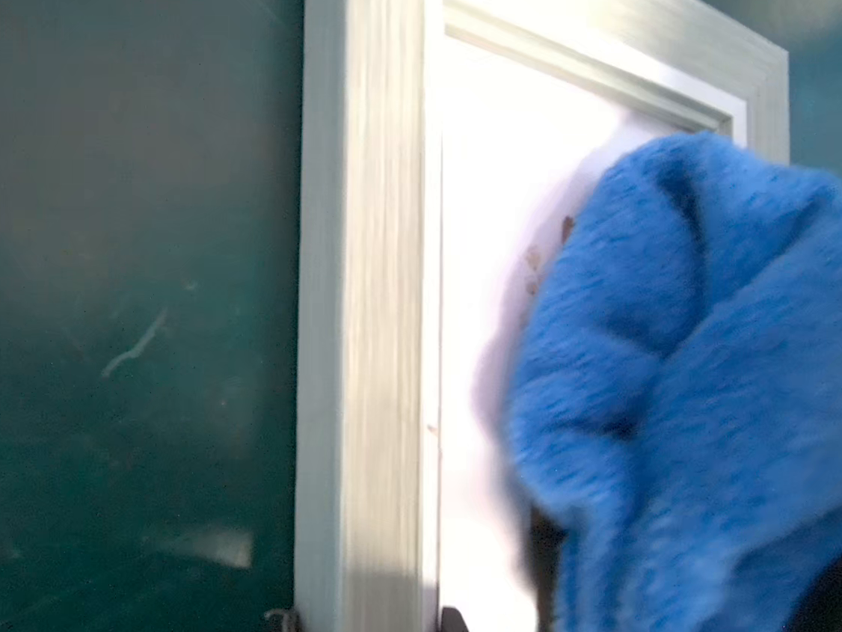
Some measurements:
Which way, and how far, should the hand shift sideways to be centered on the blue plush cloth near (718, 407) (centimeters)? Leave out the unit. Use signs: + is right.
5.9

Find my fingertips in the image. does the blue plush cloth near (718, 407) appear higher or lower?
higher

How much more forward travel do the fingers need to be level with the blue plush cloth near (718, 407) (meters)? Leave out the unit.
0.005

